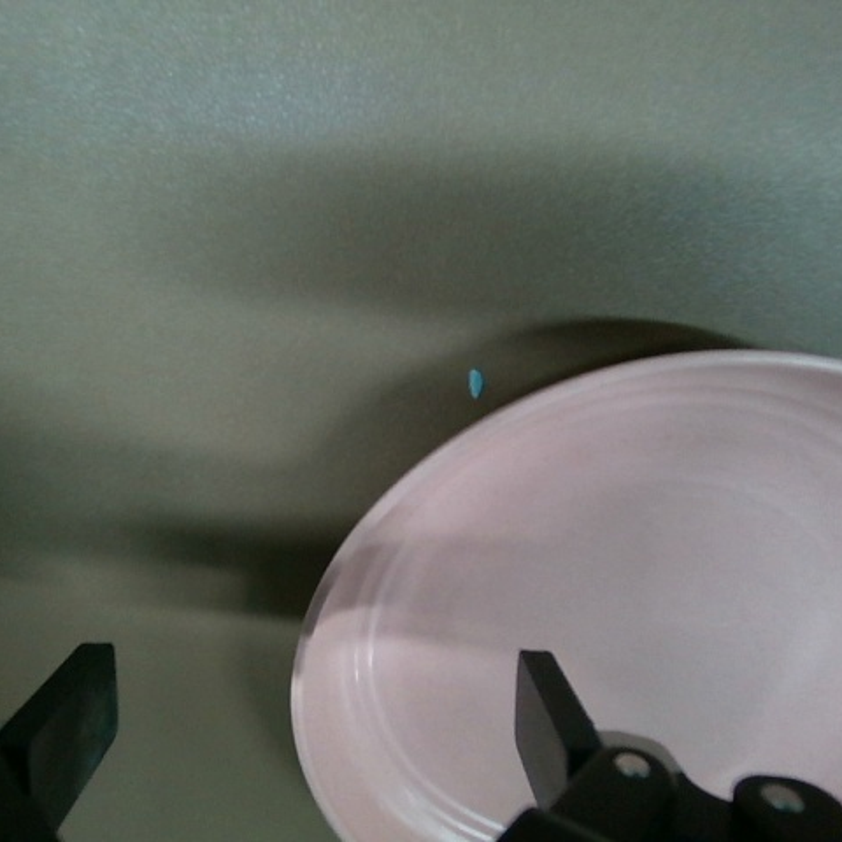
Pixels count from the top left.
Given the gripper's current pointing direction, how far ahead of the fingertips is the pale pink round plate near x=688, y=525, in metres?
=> roughly 0.022 m
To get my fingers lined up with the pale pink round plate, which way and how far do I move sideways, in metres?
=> right 0.099 m
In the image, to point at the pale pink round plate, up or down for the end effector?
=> up
